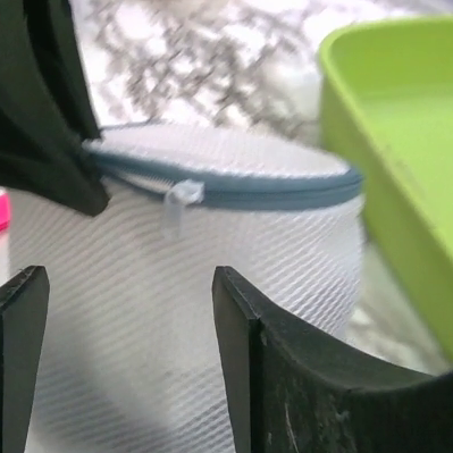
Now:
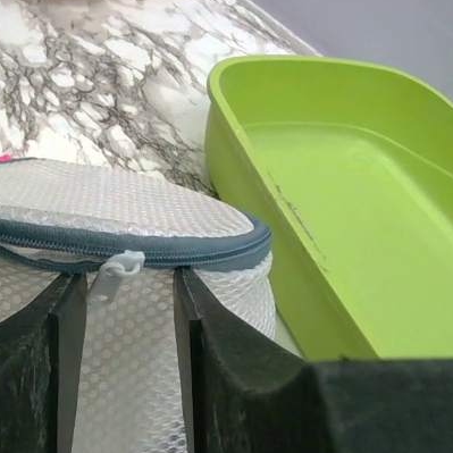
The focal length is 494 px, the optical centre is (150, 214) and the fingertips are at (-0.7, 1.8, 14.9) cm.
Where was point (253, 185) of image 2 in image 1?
[363, 146]
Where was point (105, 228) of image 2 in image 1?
[191, 164]
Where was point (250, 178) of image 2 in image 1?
[360, 140]
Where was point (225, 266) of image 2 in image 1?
[301, 203]
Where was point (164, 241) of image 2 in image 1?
[239, 176]
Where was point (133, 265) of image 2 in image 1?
[193, 192]
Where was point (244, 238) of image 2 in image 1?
[326, 180]
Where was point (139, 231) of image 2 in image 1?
[220, 167]
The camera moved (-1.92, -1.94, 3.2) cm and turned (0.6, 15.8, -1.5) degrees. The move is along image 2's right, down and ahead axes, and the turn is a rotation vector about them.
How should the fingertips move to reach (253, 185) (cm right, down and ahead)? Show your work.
Match in image 1: (363, 146)
Lens distortion: small
With the camera's turn undone = (363, 146) rotated by (-0.6, -15.8, 1.5) degrees = (217, 160)
Shift in x = 217 - 253 = -36 px
Pixels from centre = 217 - 150 = 67 px
Depth = (focal length · move right - pixels from centre · move ahead) / shift = (494 · (-1.92) - 67 · 3.2) / (-36) = (-948.48 - 214.4) / (-36) = -1162.88 / (-36) = 32.3 cm
Right of the camera = (x - centre x) · depth / focal length = (253 - 150) · 32.3 / 494 = 6.7 cm
Down from the camera = (y - centre y) · depth / focal length = (185 - 214) · 32.3 / 494 = -1.9 cm
From the fingertips = (right, down, depth) - fingertips = (6.7, -1.9, 32.3) - (-0.7, 1.8, 14.9) = (7.4, -3.7, 17.4) cm
Would closing now pinch that exact spot? no
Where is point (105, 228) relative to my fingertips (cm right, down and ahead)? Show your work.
Match in image 1: (191, 164)
Lens distortion: small
With the camera's turn undone = (191, 164) rotated by (-0.6, -15.8, 1.5) degrees = (55, 168)
Shift in y = 168 - 228 = -60 px
Pixels from centre = 168 - 214 = -46 px
Depth = (focal length · move down - pixels from centre · move ahead) / shift = (494 · (-1.94) - (-46) · 3.2) / (-60) = (-958.36 - (-147.2)) / (-60) = -811.16 / (-60) = 13.5 cm
Right of the camera = (x - centre x) · depth / focal length = (105 - 150) · 13.5 / 494 = -1.2 cm
Down from the camera = (y - centre y) · depth / focal length = (228 - 214) · 13.5 / 494 = 0.4 cm
From the fingertips = (right, down, depth) - fingertips = (-1.2, 0.4, 13.5) - (-0.7, 1.8, 14.9) = (-0.5, -1.4, -1.4) cm
Would closing now pinch that exact spot? no
